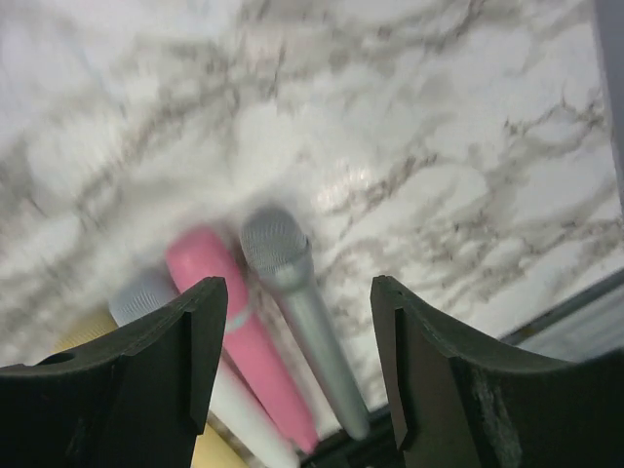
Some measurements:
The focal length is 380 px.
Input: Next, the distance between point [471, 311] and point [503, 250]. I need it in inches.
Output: Approximately 2.6 inches.
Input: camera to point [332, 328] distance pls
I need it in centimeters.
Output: Approximately 31.3 centimeters.
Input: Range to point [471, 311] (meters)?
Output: Approximately 0.366 meters.
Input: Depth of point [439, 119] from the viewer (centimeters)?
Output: Approximately 29.7 centimeters.
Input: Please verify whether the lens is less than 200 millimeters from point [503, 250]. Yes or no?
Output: No.
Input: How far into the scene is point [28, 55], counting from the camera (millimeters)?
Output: Approximately 231 millimeters.
